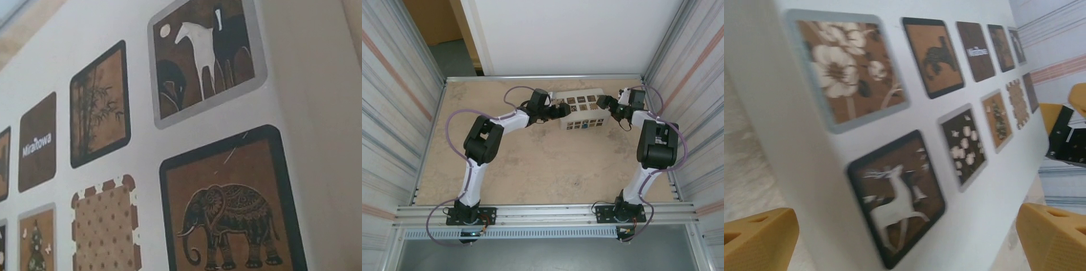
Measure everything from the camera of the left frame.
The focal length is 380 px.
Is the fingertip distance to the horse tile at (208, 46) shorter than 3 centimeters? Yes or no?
no
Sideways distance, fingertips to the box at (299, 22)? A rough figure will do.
Something like 0.03 meters right.
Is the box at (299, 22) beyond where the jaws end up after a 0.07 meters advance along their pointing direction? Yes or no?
no
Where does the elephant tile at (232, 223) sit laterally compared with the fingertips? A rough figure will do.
Roughly 0.01 meters right.
